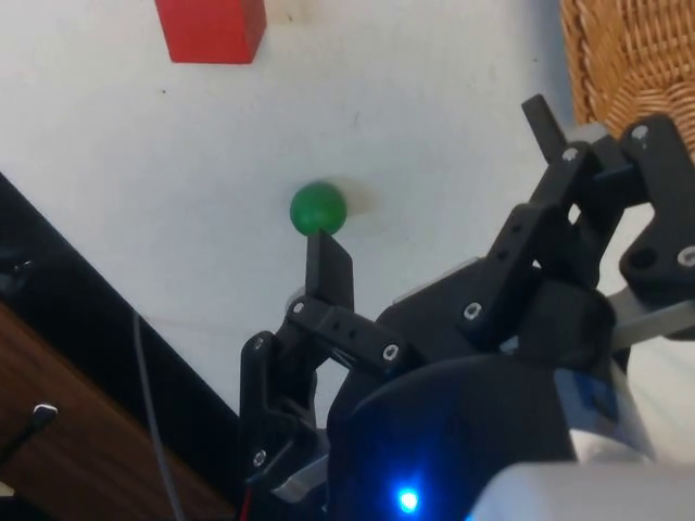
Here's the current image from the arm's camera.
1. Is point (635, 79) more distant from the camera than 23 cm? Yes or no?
Yes.
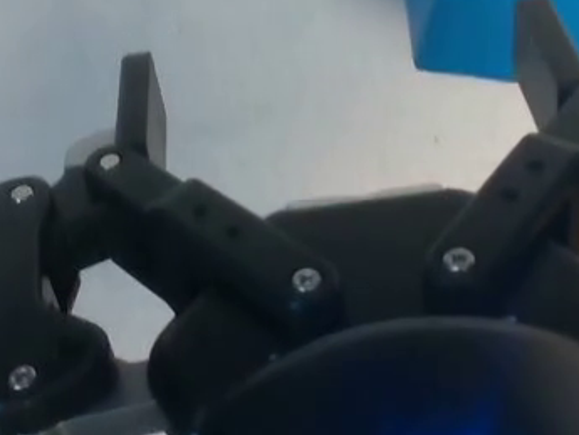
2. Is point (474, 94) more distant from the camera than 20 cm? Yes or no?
Yes.
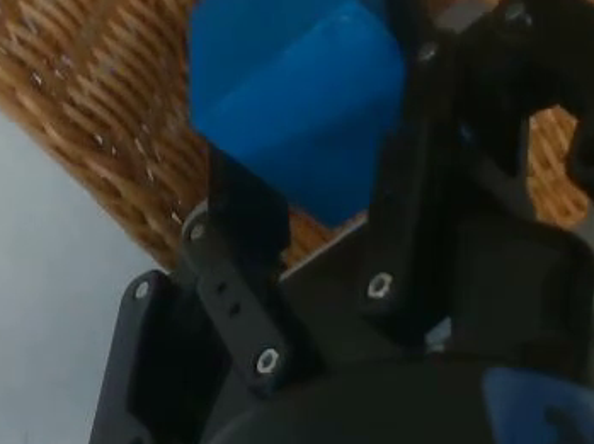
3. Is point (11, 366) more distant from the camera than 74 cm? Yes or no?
No.
